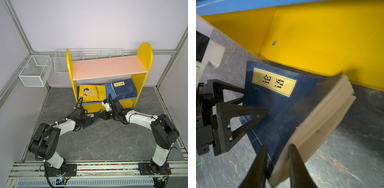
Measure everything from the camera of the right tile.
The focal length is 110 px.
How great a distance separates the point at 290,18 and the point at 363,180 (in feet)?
0.86

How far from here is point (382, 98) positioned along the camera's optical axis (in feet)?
0.48

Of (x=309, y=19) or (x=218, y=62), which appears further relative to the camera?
(x=309, y=19)

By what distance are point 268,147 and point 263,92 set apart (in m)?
0.09

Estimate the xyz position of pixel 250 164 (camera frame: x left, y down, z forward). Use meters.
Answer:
(0.082, 0.134, 0.211)

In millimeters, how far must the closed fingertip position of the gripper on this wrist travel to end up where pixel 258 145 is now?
69

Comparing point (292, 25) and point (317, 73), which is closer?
point (317, 73)

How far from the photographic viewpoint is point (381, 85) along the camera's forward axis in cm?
14.0

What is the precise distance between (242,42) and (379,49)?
0.21 m

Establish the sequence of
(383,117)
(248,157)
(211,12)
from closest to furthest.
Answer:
(211,12) → (383,117) → (248,157)

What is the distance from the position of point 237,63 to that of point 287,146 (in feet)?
0.89

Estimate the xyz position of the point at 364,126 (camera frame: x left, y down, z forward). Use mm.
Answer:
(-92, 39, 148)

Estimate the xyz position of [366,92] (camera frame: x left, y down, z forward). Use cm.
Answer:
(-9.9, -0.2, 15.3)

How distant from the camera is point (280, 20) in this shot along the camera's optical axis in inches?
8.72

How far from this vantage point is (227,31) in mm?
160

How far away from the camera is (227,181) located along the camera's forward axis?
9.07 inches

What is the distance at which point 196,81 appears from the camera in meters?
0.10

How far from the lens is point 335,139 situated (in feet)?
0.52

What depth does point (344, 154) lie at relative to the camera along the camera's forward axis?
0.496 ft

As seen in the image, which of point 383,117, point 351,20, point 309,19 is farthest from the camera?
point 309,19

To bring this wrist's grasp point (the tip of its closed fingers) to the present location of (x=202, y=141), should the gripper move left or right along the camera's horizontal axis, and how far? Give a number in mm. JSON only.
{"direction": "left", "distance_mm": 92}

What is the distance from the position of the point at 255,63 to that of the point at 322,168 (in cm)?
20.3

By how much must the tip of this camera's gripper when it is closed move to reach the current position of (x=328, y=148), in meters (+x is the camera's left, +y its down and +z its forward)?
(-0.065, 0.023, 0.064)

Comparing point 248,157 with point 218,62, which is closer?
point 218,62

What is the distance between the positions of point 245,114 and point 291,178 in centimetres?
9.5

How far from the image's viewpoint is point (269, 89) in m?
0.19

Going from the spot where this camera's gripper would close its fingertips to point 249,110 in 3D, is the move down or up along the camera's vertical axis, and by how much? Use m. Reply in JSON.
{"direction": "up", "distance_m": 0.026}
